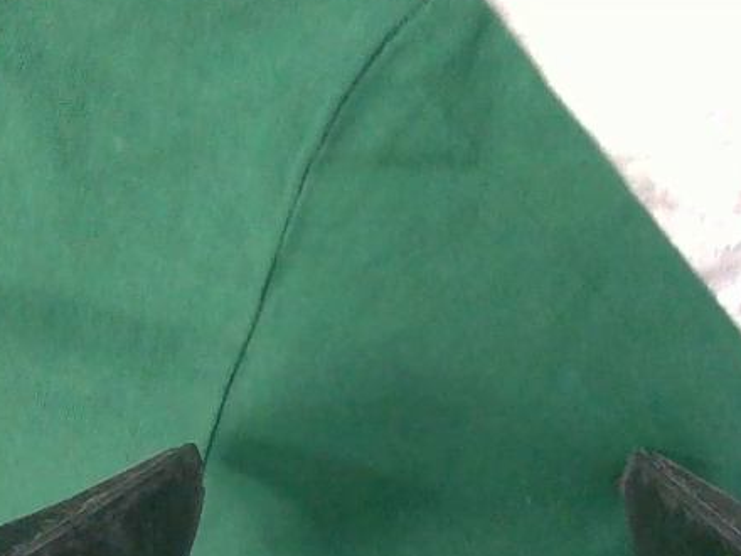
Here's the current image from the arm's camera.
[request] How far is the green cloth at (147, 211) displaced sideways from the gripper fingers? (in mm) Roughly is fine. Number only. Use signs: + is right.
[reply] -56
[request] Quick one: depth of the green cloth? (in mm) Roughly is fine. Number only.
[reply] 155
